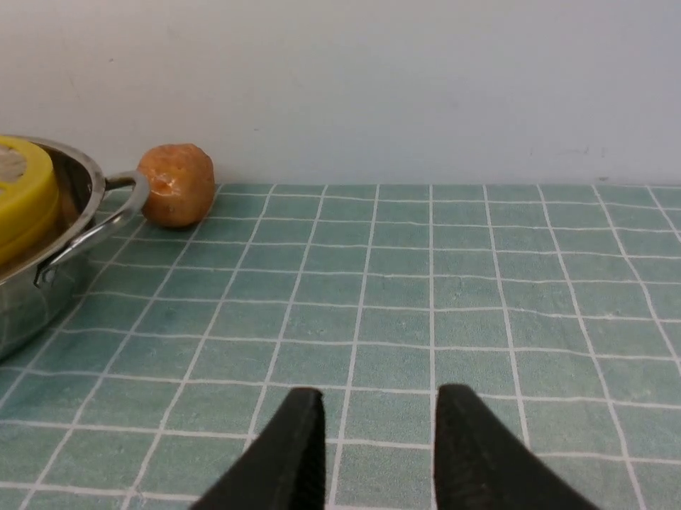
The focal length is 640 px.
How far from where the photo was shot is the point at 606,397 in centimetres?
34.3

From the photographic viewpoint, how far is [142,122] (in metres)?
0.580

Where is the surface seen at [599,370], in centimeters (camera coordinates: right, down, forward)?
(14.7, 6.6, 36.2)

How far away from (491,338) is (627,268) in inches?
5.10

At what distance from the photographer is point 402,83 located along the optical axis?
535 millimetres

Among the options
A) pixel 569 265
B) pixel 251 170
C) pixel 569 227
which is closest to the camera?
pixel 569 265

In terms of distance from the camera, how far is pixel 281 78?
0.543 meters

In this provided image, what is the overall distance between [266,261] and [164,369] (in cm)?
12.7

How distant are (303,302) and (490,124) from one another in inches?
9.36

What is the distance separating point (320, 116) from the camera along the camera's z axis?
558mm

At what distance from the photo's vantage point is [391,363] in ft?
1.234

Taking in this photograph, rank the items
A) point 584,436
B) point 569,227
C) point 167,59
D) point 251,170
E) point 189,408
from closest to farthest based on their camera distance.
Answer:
1. point 584,436
2. point 189,408
3. point 569,227
4. point 167,59
5. point 251,170

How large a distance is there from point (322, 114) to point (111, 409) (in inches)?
12.14

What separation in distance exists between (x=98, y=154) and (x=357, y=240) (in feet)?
0.884

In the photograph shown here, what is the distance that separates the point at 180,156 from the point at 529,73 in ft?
0.939

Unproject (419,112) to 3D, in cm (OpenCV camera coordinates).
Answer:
(6.7, -12.1, 54.7)

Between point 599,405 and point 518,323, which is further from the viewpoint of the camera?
point 518,323

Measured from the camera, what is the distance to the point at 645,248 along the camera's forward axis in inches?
18.45

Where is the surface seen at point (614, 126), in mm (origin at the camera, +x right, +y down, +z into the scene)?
(229, -108, 536)

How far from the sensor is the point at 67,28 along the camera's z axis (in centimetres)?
53.8

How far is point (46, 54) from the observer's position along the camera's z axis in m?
0.553

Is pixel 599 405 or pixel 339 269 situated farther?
pixel 339 269

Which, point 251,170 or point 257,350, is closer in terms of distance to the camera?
point 257,350
